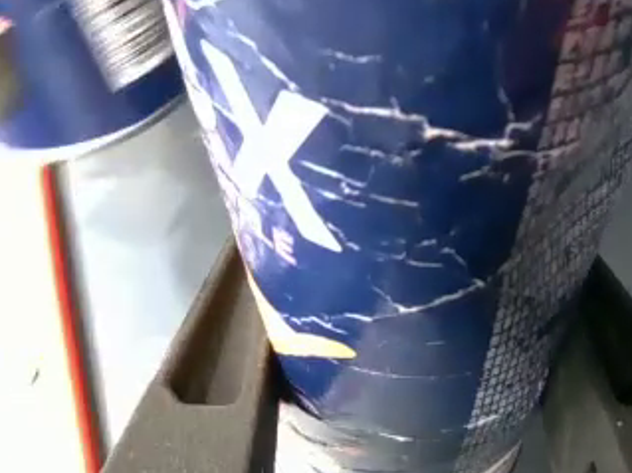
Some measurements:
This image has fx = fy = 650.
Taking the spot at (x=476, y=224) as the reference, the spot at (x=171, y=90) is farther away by 12.1cm.
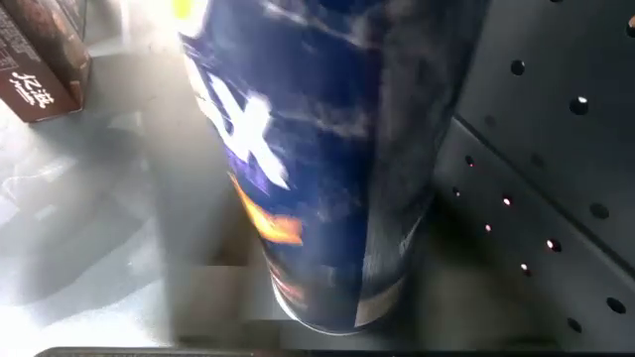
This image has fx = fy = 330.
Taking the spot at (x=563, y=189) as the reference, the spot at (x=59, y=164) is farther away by 13.7cm.
